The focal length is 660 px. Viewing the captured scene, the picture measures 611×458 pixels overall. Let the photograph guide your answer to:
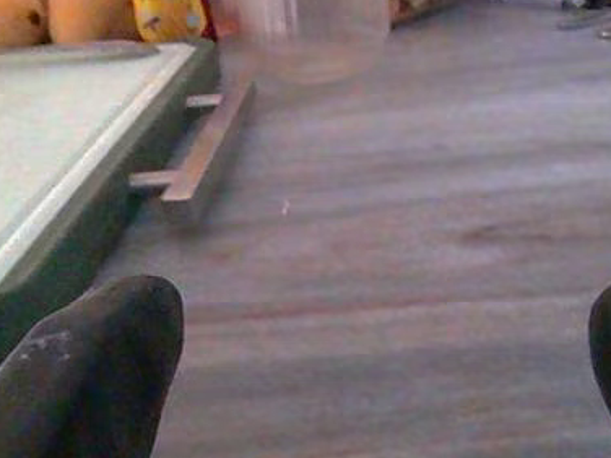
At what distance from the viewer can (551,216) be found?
0.218 meters

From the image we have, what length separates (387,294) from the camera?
0.191 m

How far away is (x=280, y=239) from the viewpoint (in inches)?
8.83

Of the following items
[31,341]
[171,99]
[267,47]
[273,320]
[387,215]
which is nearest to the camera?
[31,341]

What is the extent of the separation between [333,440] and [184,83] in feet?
0.765

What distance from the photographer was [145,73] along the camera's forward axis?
0.345 m

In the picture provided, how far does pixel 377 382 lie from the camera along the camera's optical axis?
161 millimetres

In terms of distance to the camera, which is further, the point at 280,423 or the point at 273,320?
the point at 273,320

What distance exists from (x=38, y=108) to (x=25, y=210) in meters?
0.107

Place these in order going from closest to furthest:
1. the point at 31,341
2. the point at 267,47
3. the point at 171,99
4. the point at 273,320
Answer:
the point at 31,341
the point at 273,320
the point at 171,99
the point at 267,47

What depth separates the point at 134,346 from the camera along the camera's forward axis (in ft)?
0.273

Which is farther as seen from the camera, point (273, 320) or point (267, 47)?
point (267, 47)

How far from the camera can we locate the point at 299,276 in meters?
0.204

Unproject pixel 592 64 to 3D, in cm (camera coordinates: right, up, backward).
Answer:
(15.3, 8.8, -35.3)

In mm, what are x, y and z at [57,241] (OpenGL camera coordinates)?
(-73, -4, -202)

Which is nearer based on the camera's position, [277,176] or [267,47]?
[277,176]

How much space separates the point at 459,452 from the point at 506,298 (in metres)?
0.057

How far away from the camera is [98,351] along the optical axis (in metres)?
0.074

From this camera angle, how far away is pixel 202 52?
379 millimetres

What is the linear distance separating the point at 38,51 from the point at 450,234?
0.964 feet

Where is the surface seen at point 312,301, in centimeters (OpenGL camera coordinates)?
(0.2, -2.1, -19.2)

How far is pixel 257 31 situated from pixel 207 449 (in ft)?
0.914

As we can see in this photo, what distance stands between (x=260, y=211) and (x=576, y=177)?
11.5cm
